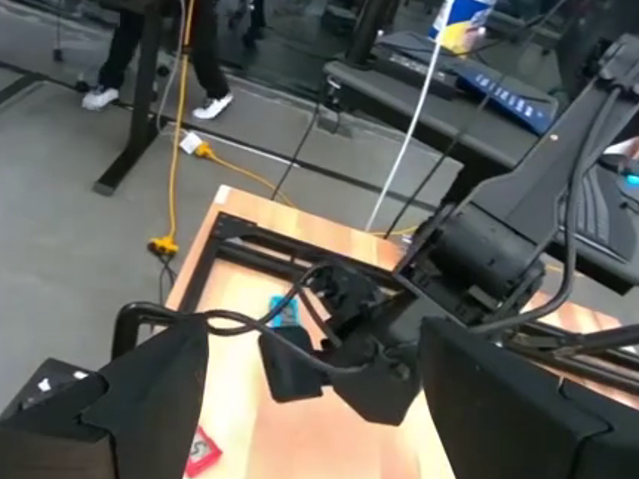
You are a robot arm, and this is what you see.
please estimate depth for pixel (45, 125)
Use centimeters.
I'd estimate 213.9 centimeters.
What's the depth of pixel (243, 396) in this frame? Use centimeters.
The camera is 50.9 centimeters from pixel (243, 396).
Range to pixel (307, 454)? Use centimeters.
Close to 48.7 centimeters.
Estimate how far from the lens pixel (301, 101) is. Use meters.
The depth is 3.250 meters.
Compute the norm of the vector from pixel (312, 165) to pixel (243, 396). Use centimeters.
Looks like 227.3 centimeters.
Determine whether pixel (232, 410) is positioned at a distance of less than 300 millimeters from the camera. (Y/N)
N
